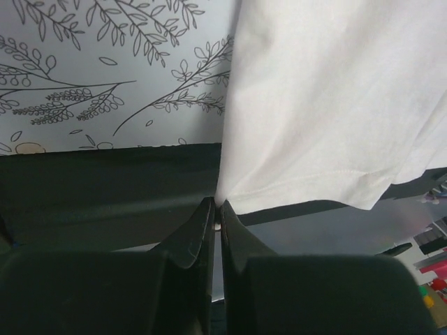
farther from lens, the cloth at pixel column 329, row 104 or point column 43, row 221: point column 43, row 221
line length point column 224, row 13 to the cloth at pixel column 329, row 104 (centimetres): 7
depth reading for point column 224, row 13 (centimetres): 9
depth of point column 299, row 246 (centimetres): 39
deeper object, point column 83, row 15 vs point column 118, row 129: point column 118, row 129
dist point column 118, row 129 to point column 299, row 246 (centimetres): 34
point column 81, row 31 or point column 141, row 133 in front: point column 81, row 31
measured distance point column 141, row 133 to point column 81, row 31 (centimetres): 5
